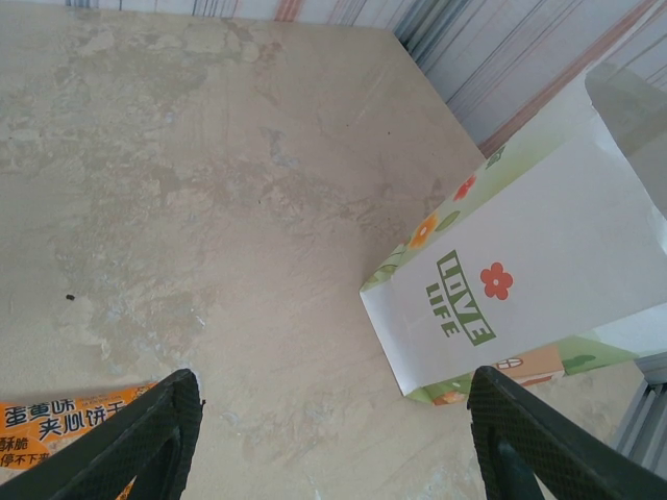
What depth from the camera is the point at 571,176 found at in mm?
239

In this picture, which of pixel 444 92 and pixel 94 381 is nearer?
pixel 94 381

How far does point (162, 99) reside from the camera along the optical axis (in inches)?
16.41

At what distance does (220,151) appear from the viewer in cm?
42.0

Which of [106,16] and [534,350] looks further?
[106,16]

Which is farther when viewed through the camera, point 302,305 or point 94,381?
point 302,305

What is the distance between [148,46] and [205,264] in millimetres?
268

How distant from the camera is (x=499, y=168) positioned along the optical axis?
281 mm

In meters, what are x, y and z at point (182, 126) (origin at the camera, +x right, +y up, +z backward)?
(-0.149, 0.123, -0.413)

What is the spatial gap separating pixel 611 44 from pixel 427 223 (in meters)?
0.47

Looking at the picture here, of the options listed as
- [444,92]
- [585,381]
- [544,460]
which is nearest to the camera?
[544,460]

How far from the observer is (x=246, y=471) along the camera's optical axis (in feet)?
0.96

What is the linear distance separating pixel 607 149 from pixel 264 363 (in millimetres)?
280

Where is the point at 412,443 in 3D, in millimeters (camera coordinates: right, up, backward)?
(75, -177, -364)

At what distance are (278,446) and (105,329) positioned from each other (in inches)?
6.12

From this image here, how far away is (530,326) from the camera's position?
278 mm

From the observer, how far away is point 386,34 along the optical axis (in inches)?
28.39

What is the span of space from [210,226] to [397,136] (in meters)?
0.33

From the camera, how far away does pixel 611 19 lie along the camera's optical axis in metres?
0.56

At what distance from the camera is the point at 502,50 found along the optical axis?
26.43 inches

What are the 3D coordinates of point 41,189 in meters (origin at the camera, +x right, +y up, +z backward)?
(-0.228, 0.046, -0.318)

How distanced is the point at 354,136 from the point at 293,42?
17.4 cm

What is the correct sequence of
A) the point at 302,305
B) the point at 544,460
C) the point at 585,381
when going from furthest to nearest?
the point at 585,381
the point at 302,305
the point at 544,460
